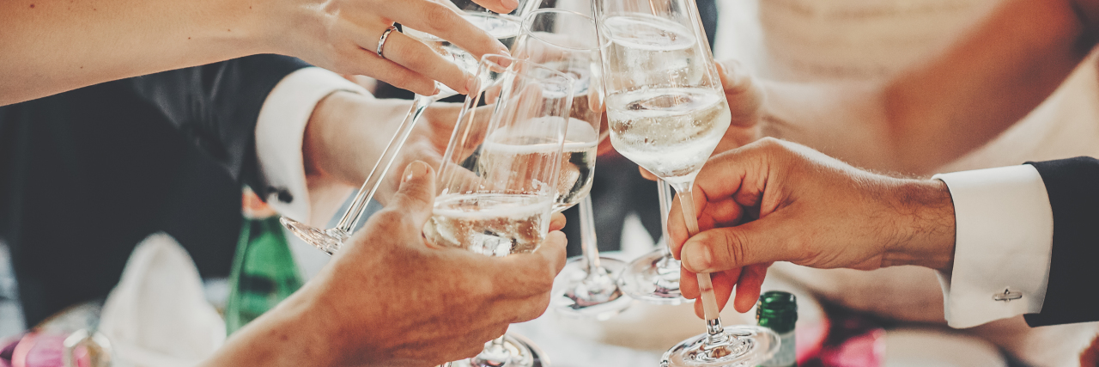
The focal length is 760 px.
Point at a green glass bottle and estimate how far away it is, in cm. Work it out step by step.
Location: (259, 266)
Opposite edges: (250, 321), (266, 204)
Span in the image = sqrt((266 - 250)^2 + (321 - 204)^2) = 118 px
Physical span ≈ 10.9 cm
Depth = focal length * physical span / span in the image = 760 * 10.9 / 118 = 70.2 cm
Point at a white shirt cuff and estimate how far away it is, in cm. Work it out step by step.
Location: (997, 244)
Opposite edges: (986, 322), (1008, 167)
Span in the image = sqrt((1008 - 986)^2 + (322 - 167)^2) = 157 px
Physical span ≈ 10.5 cm
Depth = focal length * physical span / span in the image = 760 * 10.5 / 157 = 50.8 cm
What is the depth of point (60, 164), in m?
0.926
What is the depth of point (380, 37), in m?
0.447
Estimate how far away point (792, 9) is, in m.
0.838
